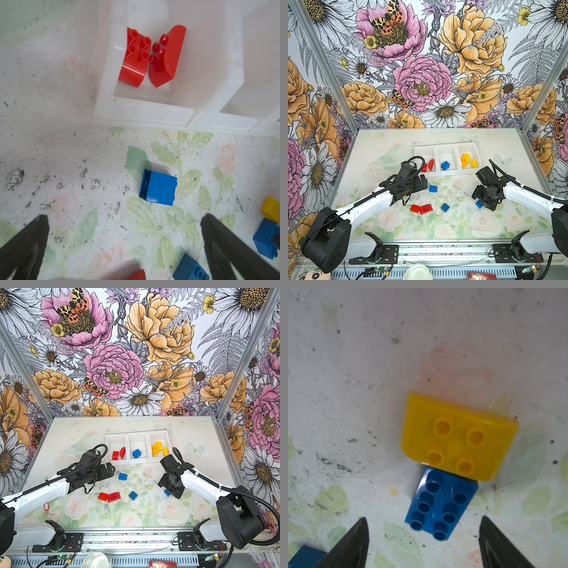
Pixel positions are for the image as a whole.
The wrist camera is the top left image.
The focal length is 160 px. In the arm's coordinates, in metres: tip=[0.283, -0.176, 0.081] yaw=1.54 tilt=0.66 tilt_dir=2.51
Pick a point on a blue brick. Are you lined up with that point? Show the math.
Blue brick: pixel (158, 188)
Where the gripper would land, going straight down: (98, 193)
Error right in the picture ≈ 0.063 m
Error up in the picture ≈ 0.001 m
Picture right, in the arm's axes = (cos(yaw), sin(yaw)) = (cos(1.54), sin(1.54)) = (0.031, 1.000)
Picture up, in the arm's axes = (-sin(yaw), cos(yaw)) = (-1.000, 0.031)
Move = error right · picture right + error up · picture up = 0.063 · (0.031, 1.000) + 0.001 · (-1.000, 0.031) = (0.001, 0.063) m
Goal = tip + move = (0.283, -0.176) + (0.001, 0.063) = (0.284, -0.113) m
Distance to move = √(0.001² + 0.063²) = 0.063 m
Lined up (within 0.02 m)? 0.063 ≥ 0.02, so no
